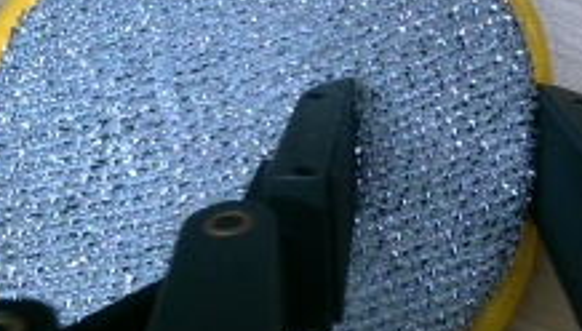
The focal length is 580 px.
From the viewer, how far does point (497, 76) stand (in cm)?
9.2

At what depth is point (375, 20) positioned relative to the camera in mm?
99

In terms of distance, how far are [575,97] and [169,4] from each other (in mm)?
75

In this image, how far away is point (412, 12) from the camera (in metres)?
0.097

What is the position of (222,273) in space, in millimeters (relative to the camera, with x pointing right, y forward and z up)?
(-7, 65, -11)

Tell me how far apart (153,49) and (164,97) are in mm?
11

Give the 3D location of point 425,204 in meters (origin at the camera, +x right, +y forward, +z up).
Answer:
(0.022, 0.092, -0.006)

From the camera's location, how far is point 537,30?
114 mm

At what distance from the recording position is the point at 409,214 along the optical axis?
3.62 inches

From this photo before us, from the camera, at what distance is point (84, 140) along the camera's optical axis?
0.112 m

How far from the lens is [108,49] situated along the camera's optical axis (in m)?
0.113

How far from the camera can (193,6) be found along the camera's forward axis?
11.1cm

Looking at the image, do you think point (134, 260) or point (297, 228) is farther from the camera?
point (134, 260)

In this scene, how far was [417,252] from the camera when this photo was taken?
0.299ft

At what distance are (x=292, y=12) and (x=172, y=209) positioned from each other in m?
0.040

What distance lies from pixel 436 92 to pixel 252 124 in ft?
0.103

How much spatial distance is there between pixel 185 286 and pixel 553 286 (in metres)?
0.079

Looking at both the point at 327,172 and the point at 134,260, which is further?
the point at 134,260

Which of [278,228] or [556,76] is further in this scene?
[556,76]

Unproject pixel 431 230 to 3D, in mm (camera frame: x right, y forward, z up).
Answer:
(22, 91, -10)

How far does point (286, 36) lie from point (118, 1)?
36mm
